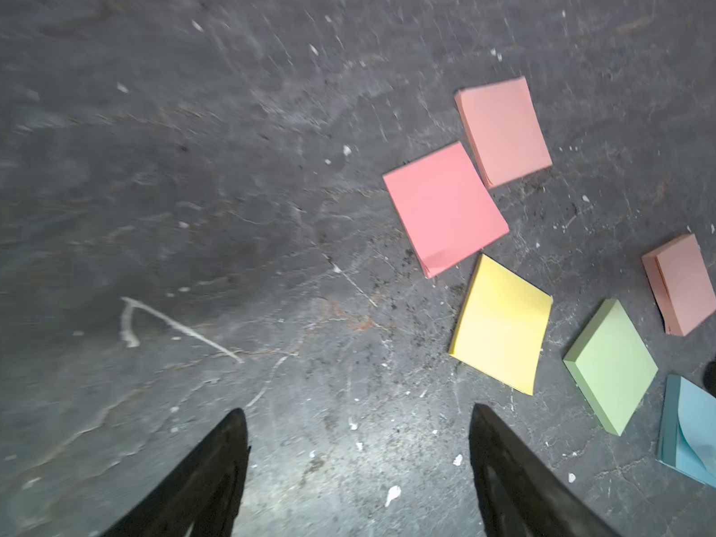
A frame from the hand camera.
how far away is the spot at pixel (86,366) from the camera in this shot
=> 6.0 inches from the camera.
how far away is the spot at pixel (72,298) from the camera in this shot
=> 6.0 inches from the camera.
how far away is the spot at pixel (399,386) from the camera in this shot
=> 8.1 inches from the camera.
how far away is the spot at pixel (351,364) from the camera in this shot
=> 7.7 inches from the camera.
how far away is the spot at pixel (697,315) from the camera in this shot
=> 11.8 inches from the camera.
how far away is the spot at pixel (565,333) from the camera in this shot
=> 10.1 inches from the camera.
